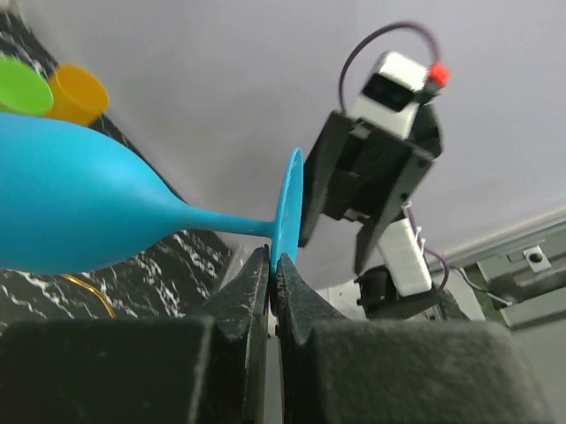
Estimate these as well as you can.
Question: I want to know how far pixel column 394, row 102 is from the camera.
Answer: about 30.2 centimeters

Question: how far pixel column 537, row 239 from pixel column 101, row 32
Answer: about 107.8 centimeters

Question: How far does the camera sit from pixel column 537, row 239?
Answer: about 79.4 centimeters

